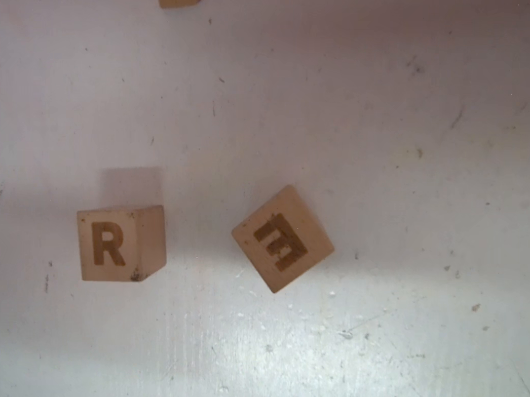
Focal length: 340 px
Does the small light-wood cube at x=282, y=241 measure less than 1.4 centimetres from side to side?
No.
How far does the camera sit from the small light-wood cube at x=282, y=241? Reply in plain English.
The estimated depth of the small light-wood cube at x=282, y=241 from the camera is 13.6 centimetres.
